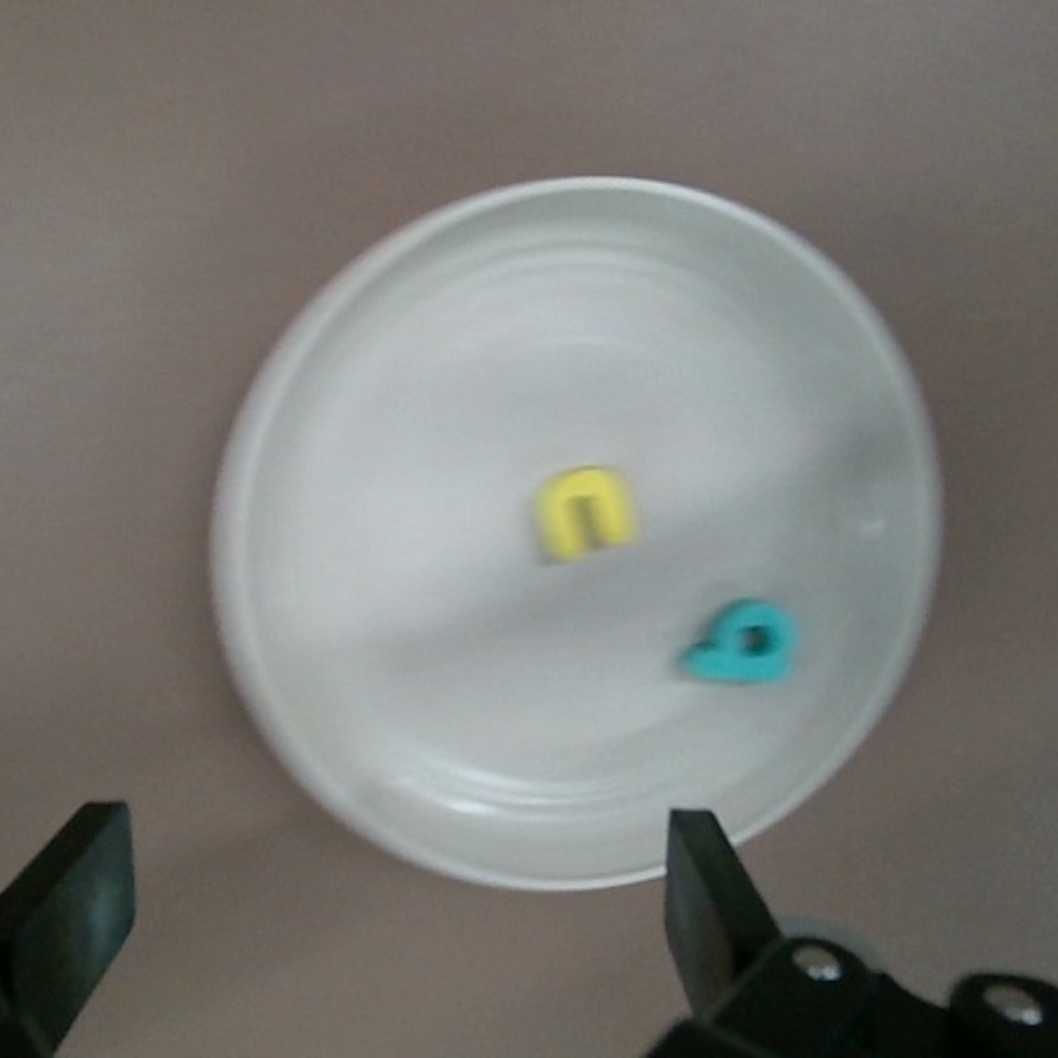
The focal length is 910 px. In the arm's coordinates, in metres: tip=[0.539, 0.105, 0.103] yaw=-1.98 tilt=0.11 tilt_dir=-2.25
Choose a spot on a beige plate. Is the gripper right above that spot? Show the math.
Beige plate: pixel (391, 706)
Where the gripper would land: (389, 653)
Offset right in the image ≈ 0.000 m
Offset up in the image ≈ -0.016 m
Image right, in the arm's axes = (cos(yaw), sin(yaw)) = (cos(-1.98), sin(-1.98)) = (-0.398, -0.917)
Image up, in the arm's axes = (-sin(yaw), cos(yaw)) = (0.917, -0.398)
Move = offset right · image right + offset up · image up = 0.000 · (-0.398, -0.917) + (-0.016) · (0.917, -0.398) = (-0.015, 0.006) m
Goal = tip + move = (0.539, 0.105) + (-0.015, 0.006) = (0.524, 0.111) m
Distance to move = √((-0.015)² + 0.006²) = 0.016 m
Lined up (within 0.02 m)? 0.016 < 0.02, so yes
